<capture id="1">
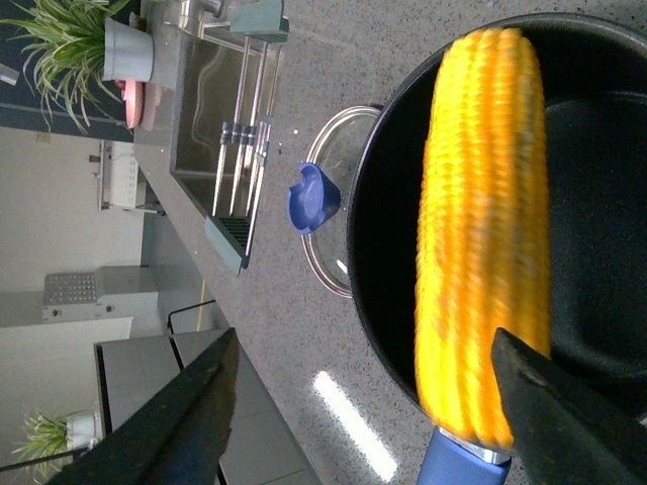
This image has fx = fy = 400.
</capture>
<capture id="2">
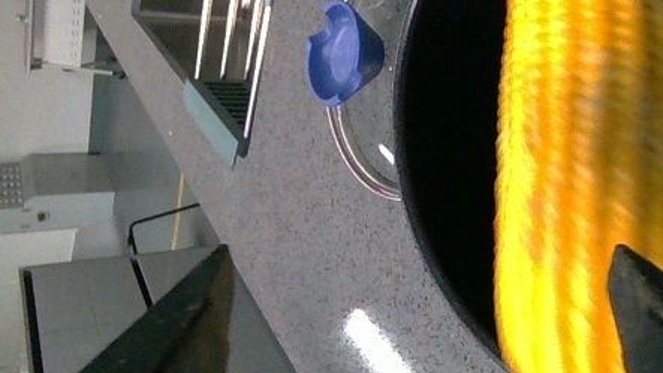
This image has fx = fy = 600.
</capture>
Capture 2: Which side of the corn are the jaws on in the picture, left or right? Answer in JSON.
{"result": "left"}
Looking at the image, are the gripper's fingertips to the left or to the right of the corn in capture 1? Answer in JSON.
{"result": "left"}
